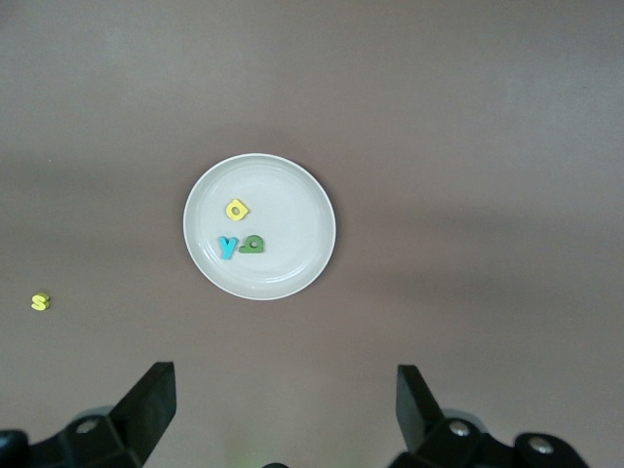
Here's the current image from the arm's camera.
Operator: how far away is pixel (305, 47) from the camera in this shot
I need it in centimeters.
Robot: Maybe 45.1 cm.
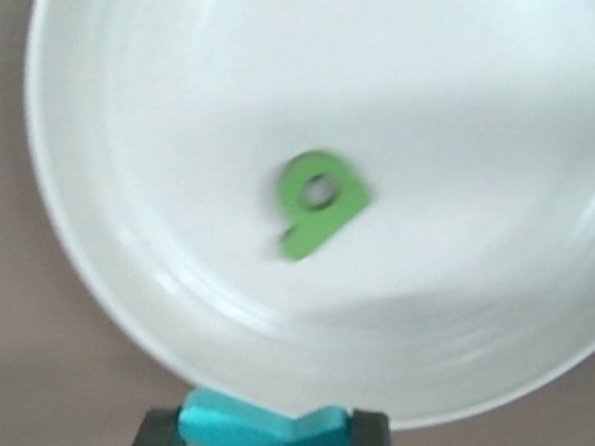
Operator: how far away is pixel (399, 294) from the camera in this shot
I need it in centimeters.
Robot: Maybe 25.5 cm.
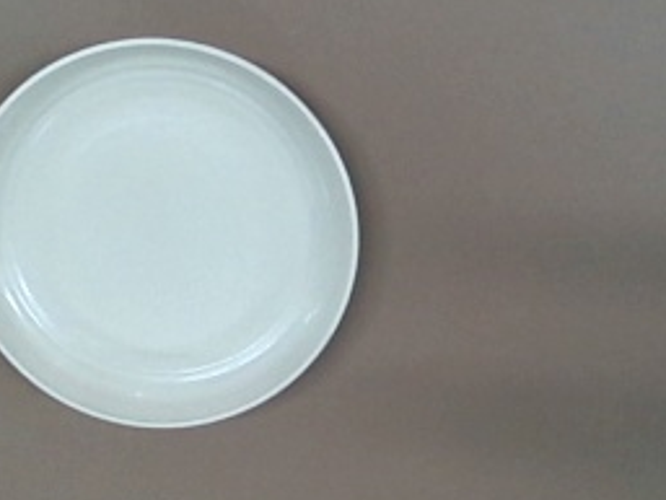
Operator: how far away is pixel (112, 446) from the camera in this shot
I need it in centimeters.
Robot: Maybe 54.5 cm.
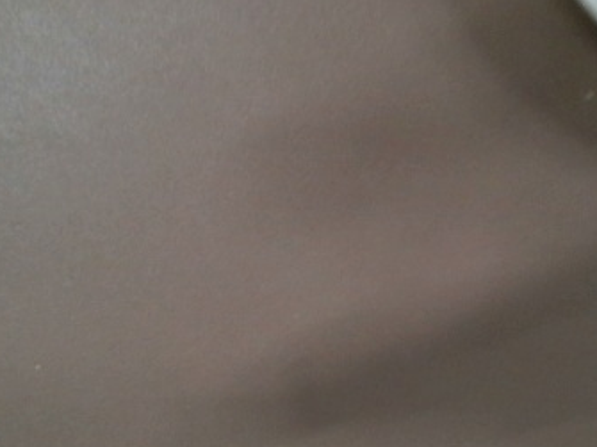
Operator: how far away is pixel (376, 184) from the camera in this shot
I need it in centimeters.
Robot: Maybe 18.8 cm.
